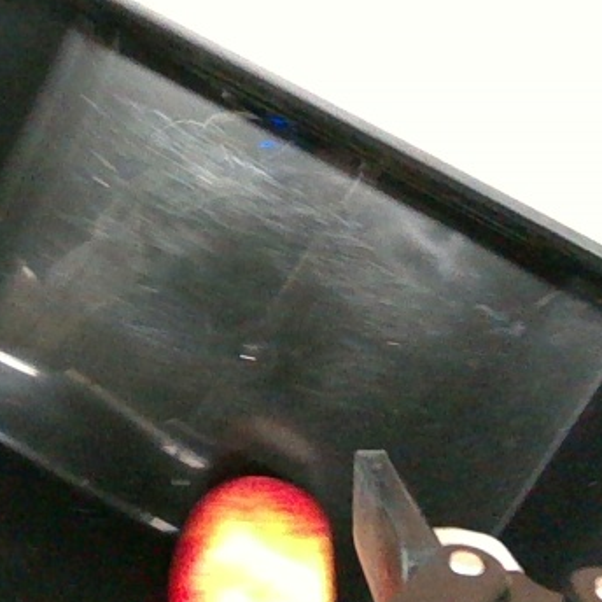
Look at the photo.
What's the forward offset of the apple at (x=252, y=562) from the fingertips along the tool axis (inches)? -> 4.5 in
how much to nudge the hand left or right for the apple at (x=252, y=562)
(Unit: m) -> right: 0.032 m
